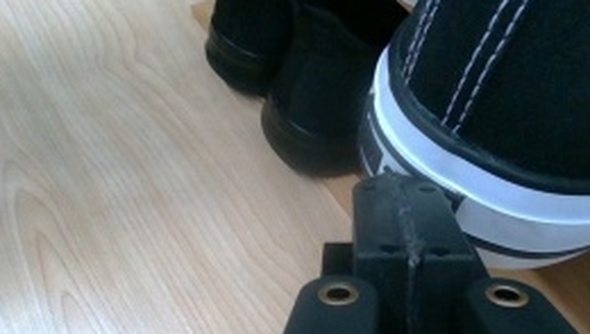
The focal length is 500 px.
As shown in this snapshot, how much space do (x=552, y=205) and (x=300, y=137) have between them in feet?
0.717

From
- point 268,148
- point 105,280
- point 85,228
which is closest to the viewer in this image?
point 105,280

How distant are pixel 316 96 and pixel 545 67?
0.677ft

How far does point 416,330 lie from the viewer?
3.09 inches

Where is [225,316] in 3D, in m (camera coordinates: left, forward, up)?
(0.042, 0.307, -0.093)

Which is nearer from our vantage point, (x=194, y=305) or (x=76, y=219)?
(x=194, y=305)

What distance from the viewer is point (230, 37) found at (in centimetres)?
36.6

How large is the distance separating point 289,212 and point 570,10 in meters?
0.263

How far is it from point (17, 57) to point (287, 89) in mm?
251

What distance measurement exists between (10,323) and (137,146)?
0.142 meters

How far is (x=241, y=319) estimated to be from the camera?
1.002 feet

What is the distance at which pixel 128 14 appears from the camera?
466mm

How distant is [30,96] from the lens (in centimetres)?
40.9

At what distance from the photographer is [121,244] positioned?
33.6cm

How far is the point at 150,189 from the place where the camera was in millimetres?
360

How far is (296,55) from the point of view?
0.999 ft

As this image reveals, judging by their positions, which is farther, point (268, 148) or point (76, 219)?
point (268, 148)

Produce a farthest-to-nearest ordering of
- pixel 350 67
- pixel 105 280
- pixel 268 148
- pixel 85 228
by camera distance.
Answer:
pixel 268 148 > pixel 85 228 > pixel 105 280 > pixel 350 67

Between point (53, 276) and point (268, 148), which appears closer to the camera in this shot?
point (53, 276)

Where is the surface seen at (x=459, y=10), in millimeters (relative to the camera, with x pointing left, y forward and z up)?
(-41, 122, 39)

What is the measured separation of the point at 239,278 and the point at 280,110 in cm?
11.3

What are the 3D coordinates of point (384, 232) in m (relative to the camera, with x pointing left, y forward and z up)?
(-0.016, 0.086, -0.012)

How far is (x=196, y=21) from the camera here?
46.2 centimetres
